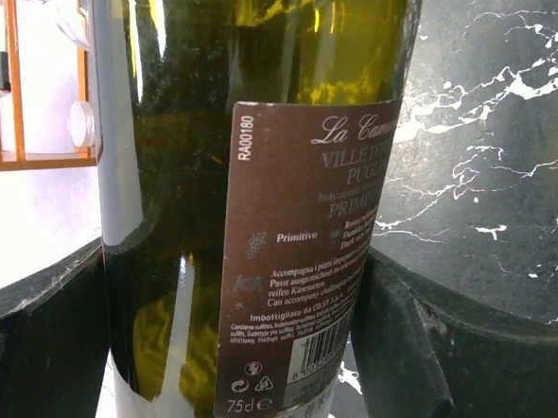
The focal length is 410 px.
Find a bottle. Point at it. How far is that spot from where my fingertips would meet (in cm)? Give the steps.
Where the fingertips would meet: at (231, 243), depth: about 14.9 cm
Bottle: at (250, 54), depth: about 6.8 cm
Forward = object depth - fingertip depth = 6.8 - 14.9 = -8.1 cm
Right of the fingertips: about 0.4 cm
Down from the fingertips: about -4.1 cm
Distance = sqrt(forward^2 + right^2 + down^2) = sqrt((-8.1)^2 + 0.4^2 + (-4.1)^2) = 9.1 cm
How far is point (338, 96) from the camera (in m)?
0.073
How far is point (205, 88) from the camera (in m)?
0.070
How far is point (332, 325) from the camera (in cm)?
9.6
